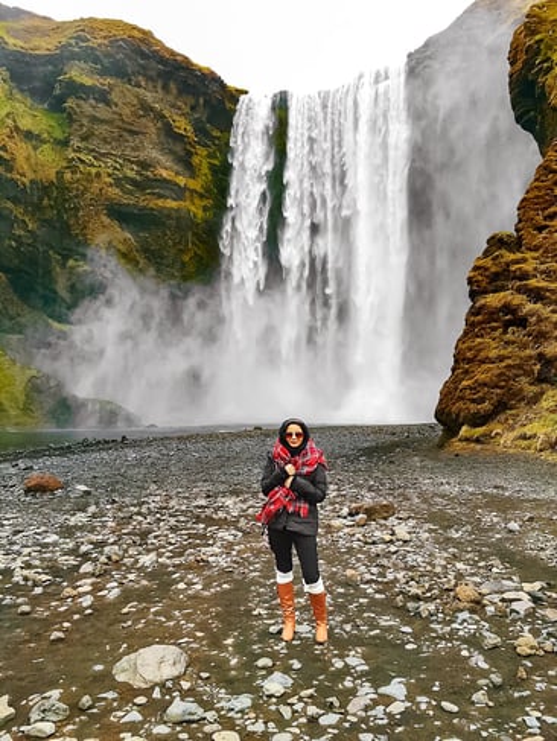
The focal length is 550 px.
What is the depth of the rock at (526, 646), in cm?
526.6
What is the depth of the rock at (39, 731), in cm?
419.1
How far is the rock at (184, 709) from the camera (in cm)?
440.2
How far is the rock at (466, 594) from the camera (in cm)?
649.6
